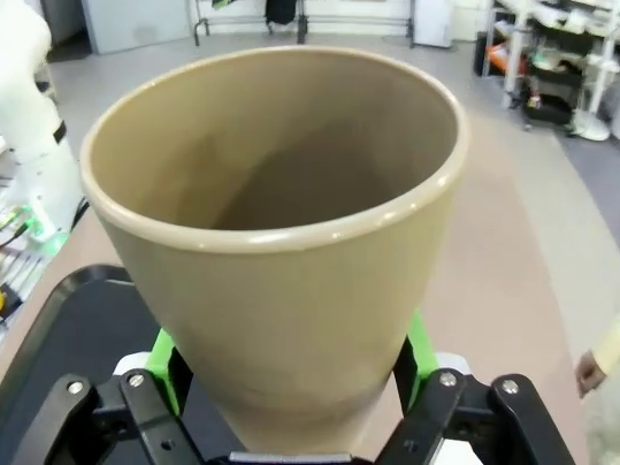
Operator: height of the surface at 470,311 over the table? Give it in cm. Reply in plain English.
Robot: Measured up from the table, the surface at 470,311 is at 0.0 centimeters.
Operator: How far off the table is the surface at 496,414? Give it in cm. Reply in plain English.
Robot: Relative to the table, the height of the surface at 496,414 is 23.5 centimeters.
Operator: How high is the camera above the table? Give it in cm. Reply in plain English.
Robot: The lens's height over the table is 33.2 centimeters.
